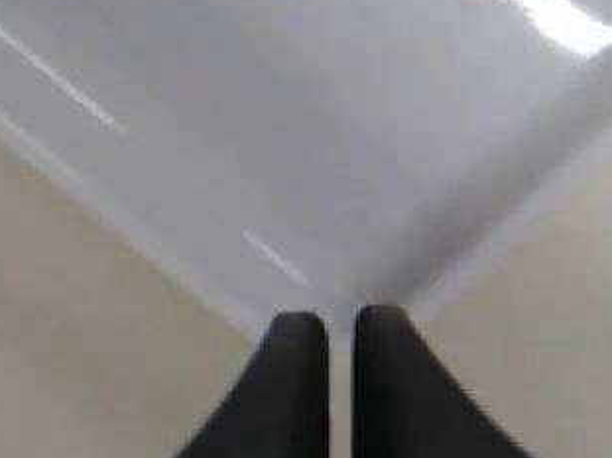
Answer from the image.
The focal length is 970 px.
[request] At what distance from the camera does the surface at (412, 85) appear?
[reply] 23.9 cm.
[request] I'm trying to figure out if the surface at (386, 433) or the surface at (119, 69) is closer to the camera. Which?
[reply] The surface at (386, 433).
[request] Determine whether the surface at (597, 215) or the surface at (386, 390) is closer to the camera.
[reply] The surface at (386, 390).
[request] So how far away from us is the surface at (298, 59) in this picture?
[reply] 23.6 cm.
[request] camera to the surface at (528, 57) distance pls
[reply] 23.7 cm.
